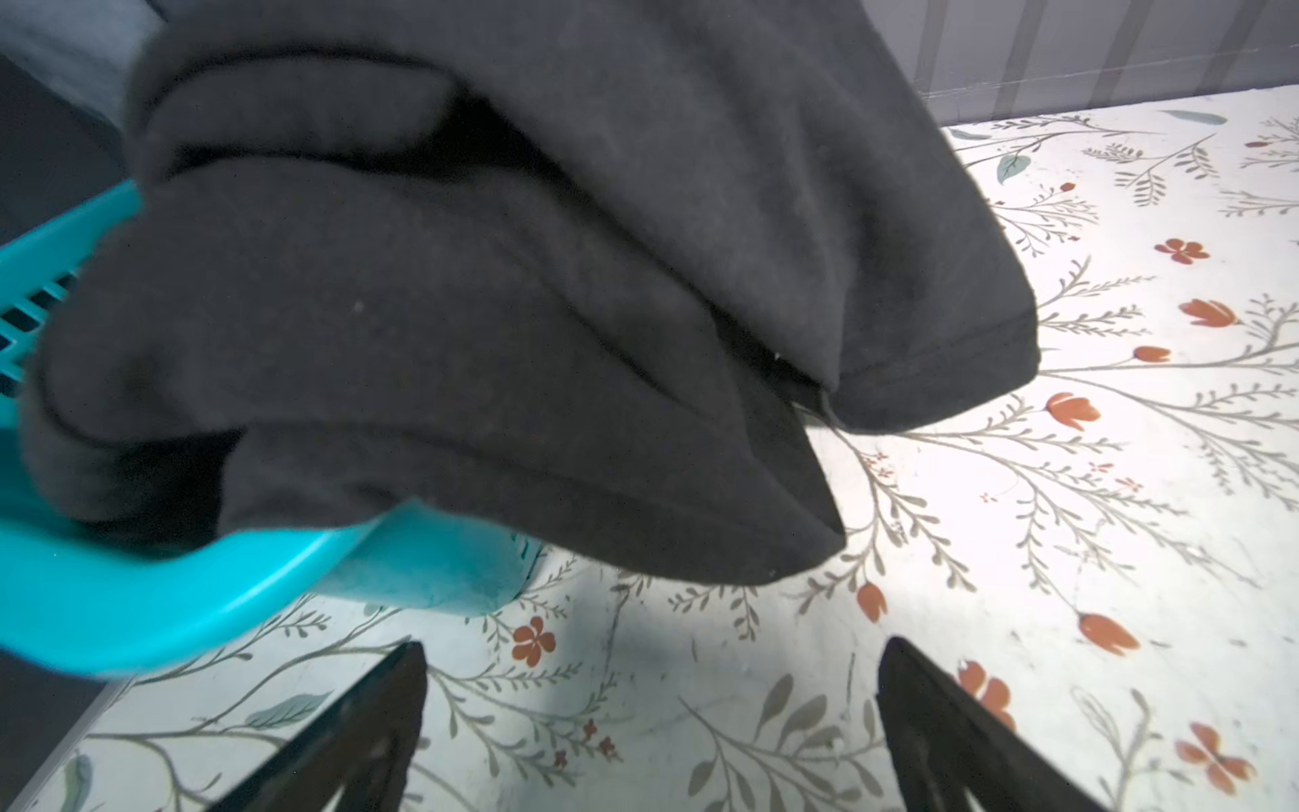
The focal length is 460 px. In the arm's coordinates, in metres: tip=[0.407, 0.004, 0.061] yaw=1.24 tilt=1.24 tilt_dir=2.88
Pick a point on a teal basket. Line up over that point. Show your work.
Teal basket: at (141, 611)
Going straight down, the gripper lands at: (680, 724)
Offset right in the image ≈ -0.053 m
Offset up in the image ≈ -0.006 m (measured in the arm's xy plane; from this camera angle, the point appears above the landing spot)
Image right, in the arm's axes = (cos(yaw), sin(yaw)) = (cos(1.24), sin(1.24)) = (0.325, 0.946)
Image up, in the arm's axes = (-sin(yaw), cos(yaw)) = (-0.946, 0.325)
Move = offset right × image right + offset up × image up = -0.053 × (0.325, 0.946) + (-0.006) × (-0.946, 0.325) = (-0.012, -0.052) m
Target = tip + move = (0.407, 0.004) + (-0.012, -0.052) = (0.395, -0.048) m
Distance to move = √((-0.012)² + (-0.052)²) = 0.053 m
Lined up before the move (within 0.02 m)? 0.053 ≥ 0.02, so no
